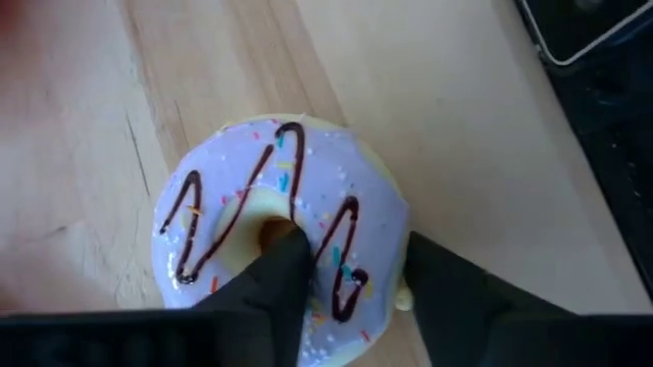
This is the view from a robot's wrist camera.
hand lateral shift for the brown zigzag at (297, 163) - Left 0.019 m.
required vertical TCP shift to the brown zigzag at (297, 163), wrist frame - Up 0.029 m.
